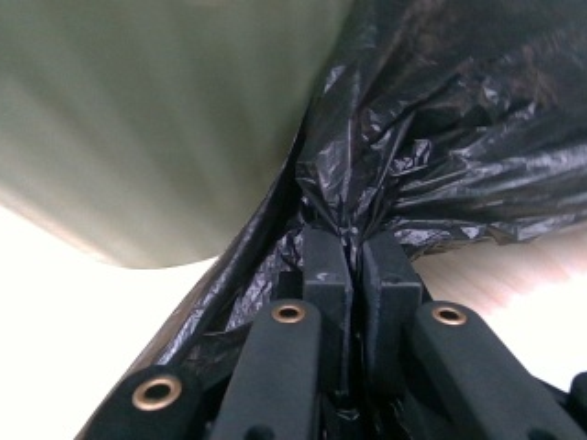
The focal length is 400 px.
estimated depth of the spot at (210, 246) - 16 centimeters
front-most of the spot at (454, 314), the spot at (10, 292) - The spot at (454, 314)
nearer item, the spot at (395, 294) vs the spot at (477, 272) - The spot at (395, 294)
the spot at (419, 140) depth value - 11 centimeters
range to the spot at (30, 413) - 14 centimeters
